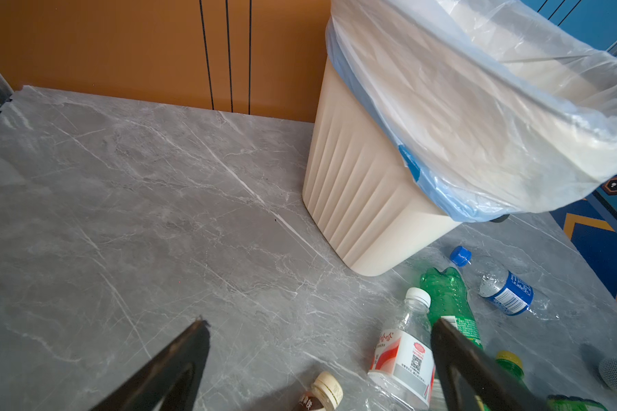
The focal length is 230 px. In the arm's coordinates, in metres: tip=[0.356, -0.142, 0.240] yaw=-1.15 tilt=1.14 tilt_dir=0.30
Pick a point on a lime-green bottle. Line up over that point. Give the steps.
Lime-green bottle: pixel (444, 286)
Where the gripper would land: (266, 371)
Offset right in the picture ~ 0.231 m
Offset up in the picture ~ 0.093 m
Picture right, in the arm's axes = (cos(yaw), sin(yaw)) = (cos(-1.15), sin(-1.15)) = (0.408, -0.913)
Picture up, in the arm's axes = (-sin(yaw), cos(yaw)) = (0.913, 0.408)
Move = offset right * picture right + offset up * picture up = 0.231 * (0.408, -0.913) + 0.093 * (0.913, 0.408) = (0.179, -0.173) m
Goal = tip + move = (0.356, -0.142) + (0.179, -0.173) = (0.535, -0.315) m
Distance to move = sqrt(0.179**2 + (-0.173)**2) = 0.249 m
Lined up before the move (within 0.02 m)? 0.249 >= 0.02, so no
